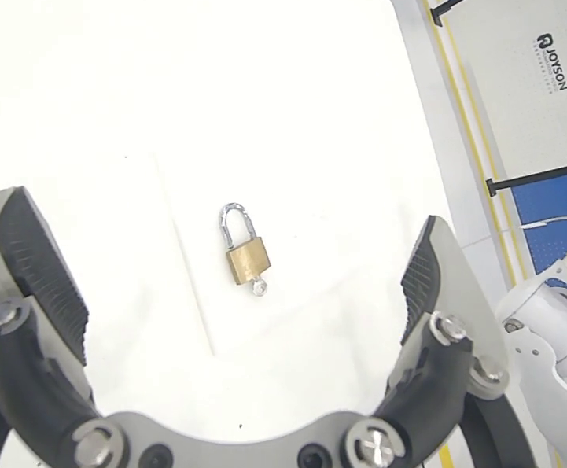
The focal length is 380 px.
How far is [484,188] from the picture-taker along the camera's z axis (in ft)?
10.020

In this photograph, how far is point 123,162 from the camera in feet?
0.990

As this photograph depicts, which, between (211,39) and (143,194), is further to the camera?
(211,39)

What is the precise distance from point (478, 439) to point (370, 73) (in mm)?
621

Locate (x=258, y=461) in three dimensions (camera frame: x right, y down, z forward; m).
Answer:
(-0.004, 0.037, 0.063)

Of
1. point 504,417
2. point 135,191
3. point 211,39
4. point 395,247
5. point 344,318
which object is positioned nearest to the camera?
point 504,417

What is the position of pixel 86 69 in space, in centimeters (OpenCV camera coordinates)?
(-16.3, -13.6, 28.5)

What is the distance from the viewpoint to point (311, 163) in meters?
0.474

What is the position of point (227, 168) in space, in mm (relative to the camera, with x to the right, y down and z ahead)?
(-57, -66, 378)

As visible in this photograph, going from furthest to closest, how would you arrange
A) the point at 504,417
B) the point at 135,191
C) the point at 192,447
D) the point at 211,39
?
the point at 211,39
the point at 135,191
the point at 504,417
the point at 192,447

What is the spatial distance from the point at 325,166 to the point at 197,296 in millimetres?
249

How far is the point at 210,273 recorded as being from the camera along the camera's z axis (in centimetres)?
35.3

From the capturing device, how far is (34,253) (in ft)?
0.293

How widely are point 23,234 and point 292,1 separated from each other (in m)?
0.522

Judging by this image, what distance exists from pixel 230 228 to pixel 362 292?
23.1 centimetres

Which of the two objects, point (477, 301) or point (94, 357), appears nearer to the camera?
point (477, 301)

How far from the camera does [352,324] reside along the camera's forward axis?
1.648 ft

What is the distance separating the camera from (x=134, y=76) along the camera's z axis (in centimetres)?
31.6

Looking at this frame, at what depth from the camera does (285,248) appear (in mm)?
424

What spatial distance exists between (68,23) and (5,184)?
0.146m

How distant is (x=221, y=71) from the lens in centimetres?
38.9

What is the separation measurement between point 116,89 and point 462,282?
309 mm

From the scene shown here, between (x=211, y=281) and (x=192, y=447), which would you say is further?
(x=211, y=281)
